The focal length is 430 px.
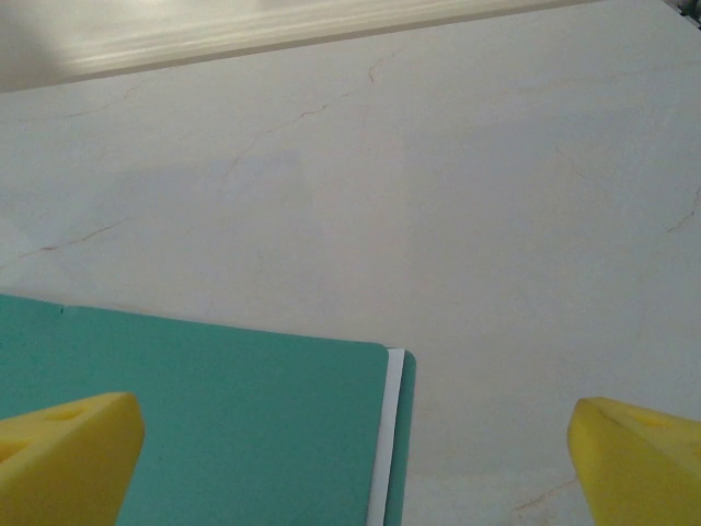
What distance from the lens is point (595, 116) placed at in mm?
268

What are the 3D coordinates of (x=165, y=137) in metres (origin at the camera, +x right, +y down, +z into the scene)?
(-0.138, -0.095, 0.324)

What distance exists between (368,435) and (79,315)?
16.1 centimetres

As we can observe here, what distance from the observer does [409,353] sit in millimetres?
181

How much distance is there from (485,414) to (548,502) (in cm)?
3.3

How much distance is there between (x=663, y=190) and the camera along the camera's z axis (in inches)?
8.69

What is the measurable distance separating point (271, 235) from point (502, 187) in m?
0.131

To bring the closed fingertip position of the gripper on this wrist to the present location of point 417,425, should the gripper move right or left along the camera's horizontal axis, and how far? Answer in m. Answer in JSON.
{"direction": "right", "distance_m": 0.025}

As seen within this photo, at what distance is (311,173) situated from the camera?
270 mm

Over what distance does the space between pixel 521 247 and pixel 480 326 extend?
0.051 metres

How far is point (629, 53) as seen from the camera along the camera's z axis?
309 millimetres

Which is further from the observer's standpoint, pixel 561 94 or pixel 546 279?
pixel 561 94

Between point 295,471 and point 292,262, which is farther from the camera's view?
point 292,262

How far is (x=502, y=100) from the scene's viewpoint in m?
0.293

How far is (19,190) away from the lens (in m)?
0.306

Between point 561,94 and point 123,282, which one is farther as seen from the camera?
point 561,94

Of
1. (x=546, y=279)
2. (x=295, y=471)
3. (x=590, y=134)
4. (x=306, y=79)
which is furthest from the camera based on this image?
(x=306, y=79)

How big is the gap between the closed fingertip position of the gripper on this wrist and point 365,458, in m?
0.072

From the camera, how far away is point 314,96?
0.332 metres

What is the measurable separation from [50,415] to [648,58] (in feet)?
1.276

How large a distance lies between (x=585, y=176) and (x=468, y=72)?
5.38 inches

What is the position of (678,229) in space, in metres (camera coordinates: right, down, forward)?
(0.157, -0.016, 0.203)

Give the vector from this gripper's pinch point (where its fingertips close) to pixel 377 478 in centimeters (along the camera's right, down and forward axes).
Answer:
(0.9, 4.2, 5.7)

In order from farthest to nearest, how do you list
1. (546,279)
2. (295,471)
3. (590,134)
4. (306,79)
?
(306,79)
(590,134)
(546,279)
(295,471)

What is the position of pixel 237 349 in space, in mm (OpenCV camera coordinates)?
(-50, 38, 193)

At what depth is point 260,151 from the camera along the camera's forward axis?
0.293m

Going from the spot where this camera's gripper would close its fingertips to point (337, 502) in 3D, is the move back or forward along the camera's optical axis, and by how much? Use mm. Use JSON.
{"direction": "forward", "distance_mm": 53}
